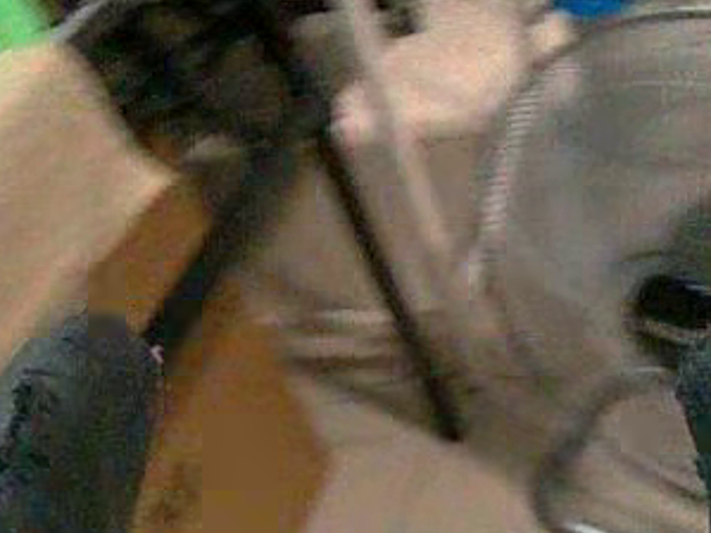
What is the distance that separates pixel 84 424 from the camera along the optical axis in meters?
0.081

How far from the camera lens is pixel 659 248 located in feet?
2.439

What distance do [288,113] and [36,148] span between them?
390 millimetres

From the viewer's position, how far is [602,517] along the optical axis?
0.949m

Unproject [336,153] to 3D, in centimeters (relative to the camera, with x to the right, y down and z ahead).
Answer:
(-1.9, -10.5, 91.1)

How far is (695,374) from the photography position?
98 mm

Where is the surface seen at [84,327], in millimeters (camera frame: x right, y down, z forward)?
(-26, 6, 93)

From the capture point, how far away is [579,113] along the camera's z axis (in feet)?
2.476

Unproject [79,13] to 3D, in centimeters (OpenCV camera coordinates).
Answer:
(-15.5, -14.1, 54.0)

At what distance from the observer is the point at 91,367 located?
0.285 ft

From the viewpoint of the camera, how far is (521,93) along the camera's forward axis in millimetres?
775

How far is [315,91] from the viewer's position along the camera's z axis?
2.857 ft

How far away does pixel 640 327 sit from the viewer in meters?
0.738
